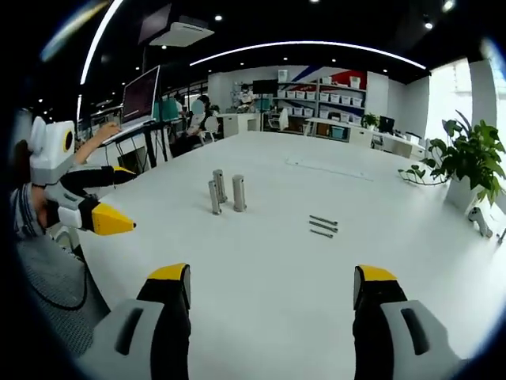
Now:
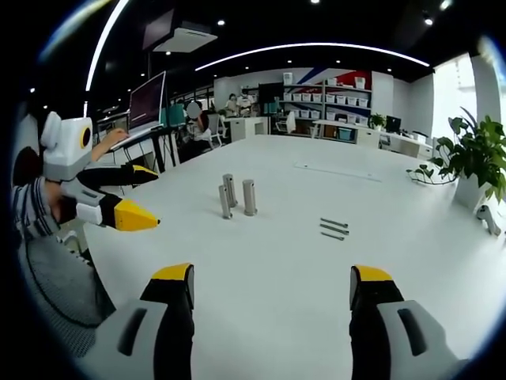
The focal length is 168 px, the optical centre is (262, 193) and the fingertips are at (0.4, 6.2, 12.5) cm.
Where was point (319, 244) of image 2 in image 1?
[308, 242]
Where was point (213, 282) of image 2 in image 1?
[204, 279]
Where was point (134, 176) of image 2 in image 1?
[115, 176]
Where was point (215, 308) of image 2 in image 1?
[209, 306]
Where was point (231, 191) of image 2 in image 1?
[220, 187]
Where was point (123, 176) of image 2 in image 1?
[104, 176]
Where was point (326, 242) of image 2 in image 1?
[315, 240]
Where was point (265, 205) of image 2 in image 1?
[254, 201]
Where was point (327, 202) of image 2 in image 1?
[318, 200]
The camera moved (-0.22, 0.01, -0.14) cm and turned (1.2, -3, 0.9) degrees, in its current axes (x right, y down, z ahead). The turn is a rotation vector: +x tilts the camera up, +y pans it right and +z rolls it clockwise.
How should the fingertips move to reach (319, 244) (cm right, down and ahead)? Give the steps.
Match in image 1: (308, 242)
Lens distortion: small
Corrected for the turn = (308, 242) rotated by (-1.2, 3, -0.9) degrees = (319, 246)
Disparity in y = 246 − 244 = 2 px, too small to triangulate
Estimated depth ≈ 23.3 cm
Right of the camera ≈ 8.4 cm
Down from the camera ≈ 7.6 cm
From the fingertips = (right, down, depth) − fingertips = (8.4, 7.6, 23.3) − (0.4, 6.2, 12.5) = (8.0, 1.4, 10.8) cm
Between the fingers? no
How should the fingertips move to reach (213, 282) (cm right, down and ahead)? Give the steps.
Match in image 1: (204, 279)
Lens distortion: too large to triangulate
Estimated depth ≈ 17.8 cm
Right of the camera ≈ -6.1 cm
Down from the camera ≈ 10.9 cm
From the fingertips = (right, down, depth) − fingertips = (-6.1, 10.9, 17.8) − (0.4, 6.2, 12.5) = (-6.5, 4.7, 5.3) cm
Between the fingers? no
